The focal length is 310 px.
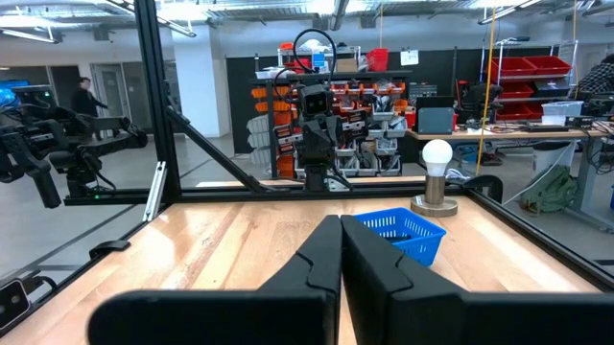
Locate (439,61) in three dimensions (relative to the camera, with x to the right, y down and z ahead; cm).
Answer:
(155.0, -132.7, 364.5)

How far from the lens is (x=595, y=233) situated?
7.048 feet

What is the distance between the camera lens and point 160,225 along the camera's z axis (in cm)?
63.8

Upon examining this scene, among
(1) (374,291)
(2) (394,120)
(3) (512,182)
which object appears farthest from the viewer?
(3) (512,182)

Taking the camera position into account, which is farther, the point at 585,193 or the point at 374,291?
the point at 585,193

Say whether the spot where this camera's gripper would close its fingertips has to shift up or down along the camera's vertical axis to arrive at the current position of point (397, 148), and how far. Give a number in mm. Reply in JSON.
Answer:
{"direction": "up", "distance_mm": 209}

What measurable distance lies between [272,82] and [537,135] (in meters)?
1.960

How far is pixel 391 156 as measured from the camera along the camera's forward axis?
7.458ft

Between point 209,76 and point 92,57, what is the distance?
1637 mm

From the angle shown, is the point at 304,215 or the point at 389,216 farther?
the point at 304,215

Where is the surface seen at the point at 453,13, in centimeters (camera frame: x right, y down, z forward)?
(192.3, -213.1, 409.3)

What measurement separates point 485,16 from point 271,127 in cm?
346.3

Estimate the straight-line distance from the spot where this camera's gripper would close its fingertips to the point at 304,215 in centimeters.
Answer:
55.6

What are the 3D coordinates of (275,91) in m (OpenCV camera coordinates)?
(-0.256, -0.650, 2.441)

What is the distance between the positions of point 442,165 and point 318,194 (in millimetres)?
280

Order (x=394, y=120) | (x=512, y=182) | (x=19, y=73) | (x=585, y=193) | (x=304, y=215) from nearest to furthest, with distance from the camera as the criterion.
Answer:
(x=304, y=215) → (x=394, y=120) → (x=585, y=193) → (x=512, y=182) → (x=19, y=73)

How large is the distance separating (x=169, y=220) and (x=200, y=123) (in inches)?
175.44

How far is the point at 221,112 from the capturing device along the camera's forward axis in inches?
189.10

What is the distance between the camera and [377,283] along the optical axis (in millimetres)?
63

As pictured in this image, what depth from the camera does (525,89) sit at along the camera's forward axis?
3.373 m

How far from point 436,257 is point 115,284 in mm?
475

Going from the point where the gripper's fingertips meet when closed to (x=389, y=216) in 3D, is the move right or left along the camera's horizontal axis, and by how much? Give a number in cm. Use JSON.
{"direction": "right", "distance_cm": 12.6}

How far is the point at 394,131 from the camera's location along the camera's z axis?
217.2cm

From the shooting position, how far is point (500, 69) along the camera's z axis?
338.7cm

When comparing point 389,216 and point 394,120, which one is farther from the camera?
point 394,120

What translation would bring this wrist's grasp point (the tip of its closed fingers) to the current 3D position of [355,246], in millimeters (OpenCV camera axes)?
(1, 0, -30)

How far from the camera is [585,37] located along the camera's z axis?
3913mm
